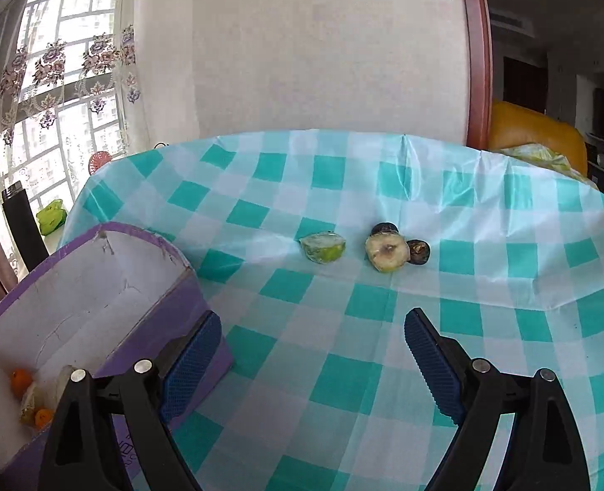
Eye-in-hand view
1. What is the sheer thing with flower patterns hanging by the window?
A curtain.
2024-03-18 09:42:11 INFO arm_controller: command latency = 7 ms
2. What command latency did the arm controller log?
7 ms
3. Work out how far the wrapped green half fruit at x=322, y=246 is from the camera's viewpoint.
34.9 cm
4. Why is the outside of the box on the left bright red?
It's purple, not red.
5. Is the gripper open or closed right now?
The gripper is open, with its two fingers wide apart.
